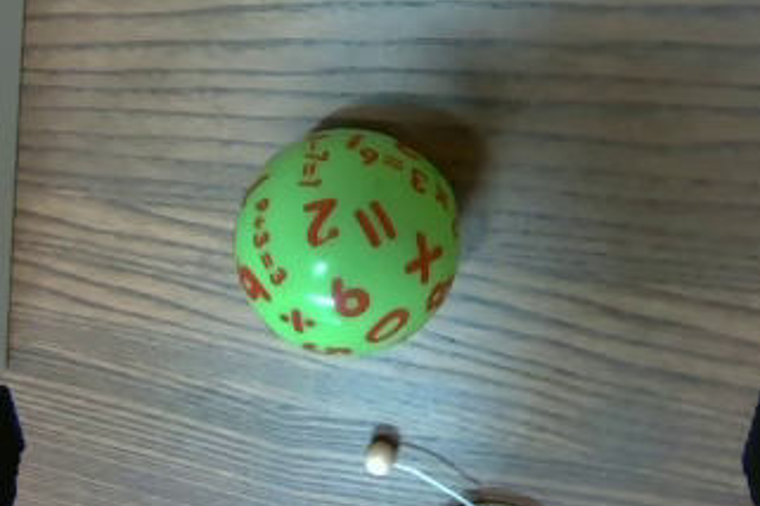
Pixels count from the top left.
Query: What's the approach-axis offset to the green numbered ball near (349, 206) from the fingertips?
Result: 4in
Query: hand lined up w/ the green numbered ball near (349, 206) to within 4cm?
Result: yes
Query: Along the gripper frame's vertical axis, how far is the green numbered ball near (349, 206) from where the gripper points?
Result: down 1in
